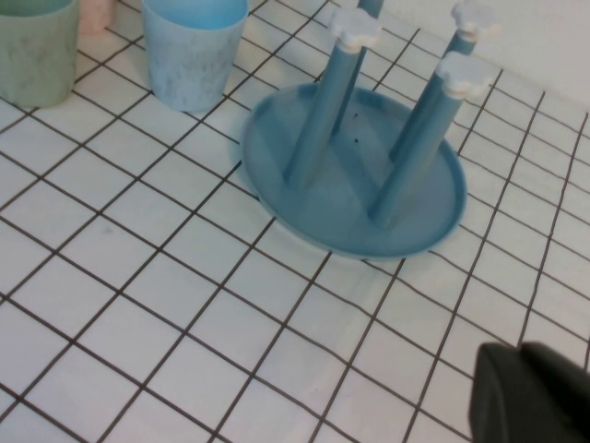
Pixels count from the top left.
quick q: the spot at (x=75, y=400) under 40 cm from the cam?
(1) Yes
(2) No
1
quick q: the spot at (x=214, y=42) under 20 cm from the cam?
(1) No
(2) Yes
1
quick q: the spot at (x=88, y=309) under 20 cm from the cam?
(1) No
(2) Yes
1
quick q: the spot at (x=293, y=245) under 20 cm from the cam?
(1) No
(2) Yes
1
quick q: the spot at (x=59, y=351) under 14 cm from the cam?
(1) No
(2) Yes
1
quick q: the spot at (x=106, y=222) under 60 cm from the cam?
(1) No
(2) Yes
2
